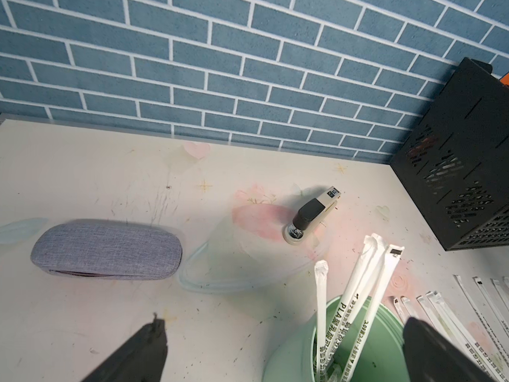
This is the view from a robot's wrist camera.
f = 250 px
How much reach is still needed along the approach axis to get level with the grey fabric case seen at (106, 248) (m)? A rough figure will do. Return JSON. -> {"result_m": 0.18}
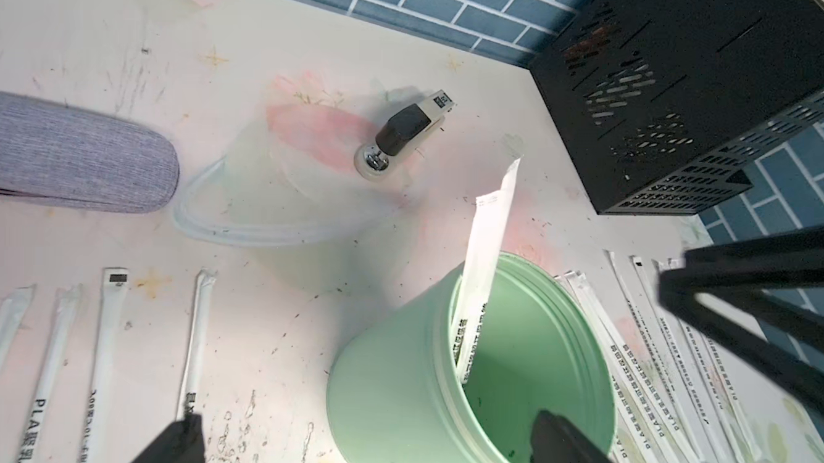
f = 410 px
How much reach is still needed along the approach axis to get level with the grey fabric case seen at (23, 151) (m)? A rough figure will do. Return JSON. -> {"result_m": 0.18}
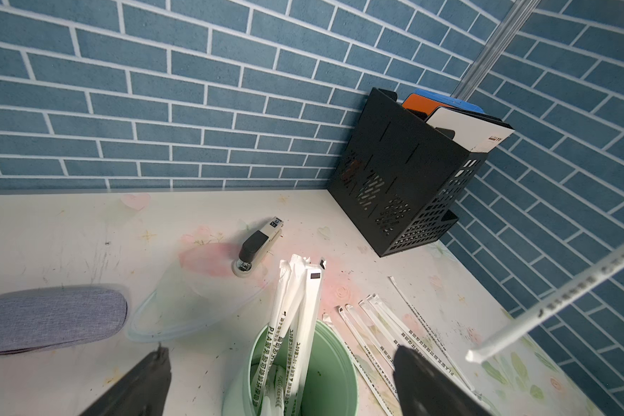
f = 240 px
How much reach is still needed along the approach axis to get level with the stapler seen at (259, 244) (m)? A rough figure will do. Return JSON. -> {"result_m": 0.30}
